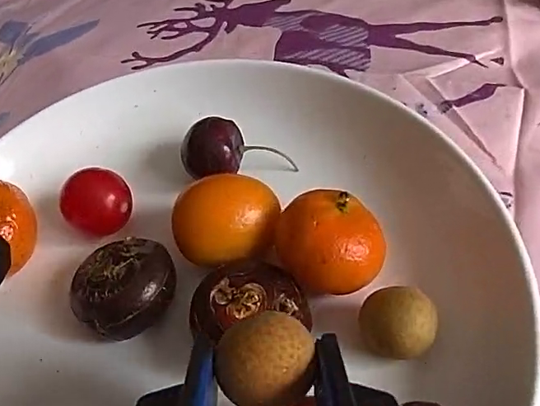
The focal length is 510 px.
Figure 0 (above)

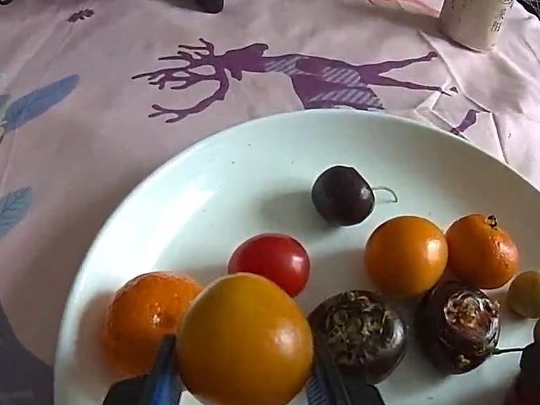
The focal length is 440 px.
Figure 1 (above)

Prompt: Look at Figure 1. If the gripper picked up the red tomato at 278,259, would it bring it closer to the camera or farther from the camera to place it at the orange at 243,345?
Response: Closer.

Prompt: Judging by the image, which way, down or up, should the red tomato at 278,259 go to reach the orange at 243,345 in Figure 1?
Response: Down.

